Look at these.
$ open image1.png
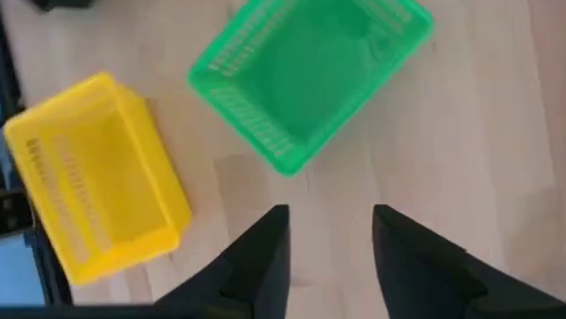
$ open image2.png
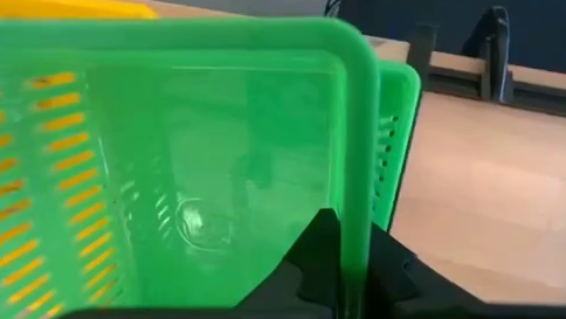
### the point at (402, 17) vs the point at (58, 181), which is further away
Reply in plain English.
The point at (402, 17) sits farther back.

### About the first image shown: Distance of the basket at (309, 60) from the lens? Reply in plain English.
Its depth is about 0.328m.

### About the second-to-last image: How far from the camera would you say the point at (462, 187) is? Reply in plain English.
0.307m from the camera.

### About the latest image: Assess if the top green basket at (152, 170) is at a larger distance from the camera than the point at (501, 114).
No

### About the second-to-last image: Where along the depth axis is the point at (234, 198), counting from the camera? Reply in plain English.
The camera is 0.360m from the point at (234, 198).

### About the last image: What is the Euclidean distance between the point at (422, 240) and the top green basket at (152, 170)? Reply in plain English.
Close to 0.268m.

